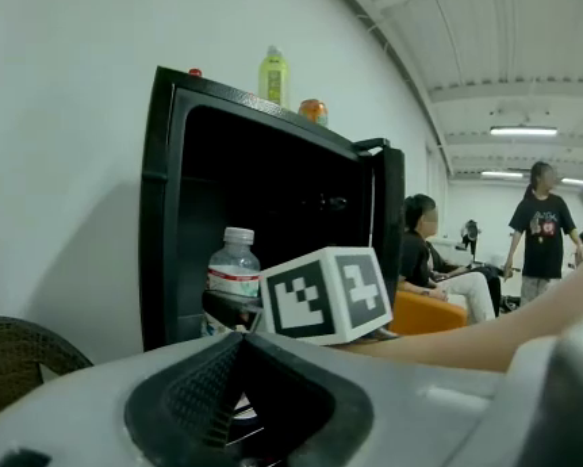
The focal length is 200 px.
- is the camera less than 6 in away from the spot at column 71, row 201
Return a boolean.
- False
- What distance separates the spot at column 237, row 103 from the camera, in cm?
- Approx. 19.4 cm.
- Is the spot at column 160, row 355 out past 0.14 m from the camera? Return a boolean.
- False
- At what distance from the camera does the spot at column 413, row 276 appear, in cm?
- Approx. 122.0 cm.
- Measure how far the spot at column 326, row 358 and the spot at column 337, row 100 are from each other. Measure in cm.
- Approx. 130.4 cm.
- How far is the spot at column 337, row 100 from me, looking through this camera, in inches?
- Approx. 42.2 in.
